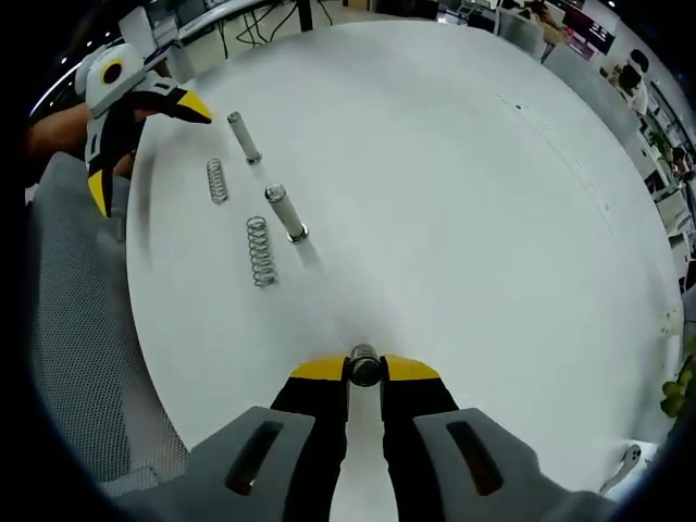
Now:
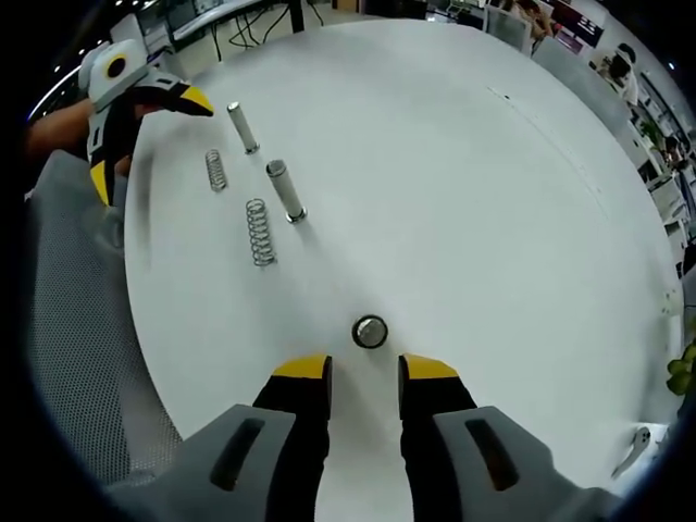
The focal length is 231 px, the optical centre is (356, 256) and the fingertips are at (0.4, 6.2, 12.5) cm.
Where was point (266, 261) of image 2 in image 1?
[267, 282]
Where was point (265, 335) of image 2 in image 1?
[266, 352]
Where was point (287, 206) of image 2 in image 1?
[288, 226]
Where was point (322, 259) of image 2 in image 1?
[323, 277]
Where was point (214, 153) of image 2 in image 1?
[215, 163]
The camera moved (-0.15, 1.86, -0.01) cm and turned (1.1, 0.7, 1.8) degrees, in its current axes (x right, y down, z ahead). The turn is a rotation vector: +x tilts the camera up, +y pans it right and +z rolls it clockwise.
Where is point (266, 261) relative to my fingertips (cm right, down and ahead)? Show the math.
Same point in image 1: (267, 282)
Lens distortion: small
Corrected for the turn = (267, 282) rotated by (-1.1, -0.7, -1.8) degrees = (264, 289)
Shift in y = 289 − 261 = 28 px
Pixels from centre = 289 − 256 = 33 px
Depth = (focal length × move down − pixels from centre × move ahead) / shift = (231 × 1.86 − 33 × (-0.01)) / 28 = (429.66 − (-0.33)) / 28 = 429.99 / 28 = 15.4 cm
Right of the camera ≈ -6.3 cm
Down from the camera ≈ 0.4 cm
Offset = (right, down, depth) − fingertips = (-6.3, 0.4, 15.4) − (0.4, 6.2, 12.5) = (-6.7, -5.8, 2.9) cm
Between the fingers? no
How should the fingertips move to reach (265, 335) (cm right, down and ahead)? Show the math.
Same point in image 1: (266, 352)
Lens distortion: too large to triangulate
Depth by eye ≈ 14.1 cm
Right of the camera ≈ -6.1 cm
Down from the camera ≈ 5.3 cm
Offset = (right, down, depth) − fingertips = (-6.1, 5.3, 14.1) − (0.4, 6.2, 12.5) = (-6.5, -0.9, 1.6) cm
Between the fingers? no
